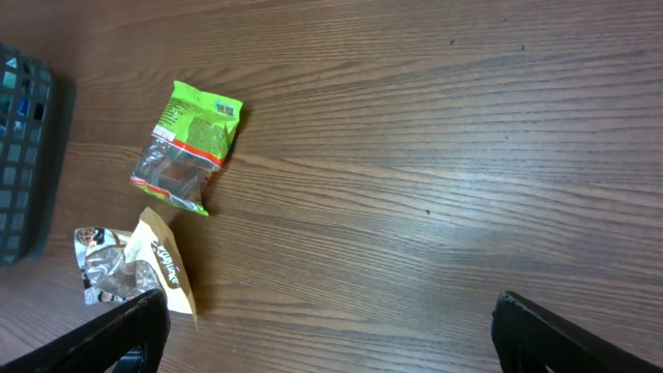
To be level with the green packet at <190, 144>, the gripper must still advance 35.1 cm.
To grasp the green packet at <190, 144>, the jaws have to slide left.
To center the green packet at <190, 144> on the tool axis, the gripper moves 18.5 cm to the left and 6.4 cm down.
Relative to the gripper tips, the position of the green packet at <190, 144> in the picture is higher.
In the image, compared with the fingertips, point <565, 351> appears lower.
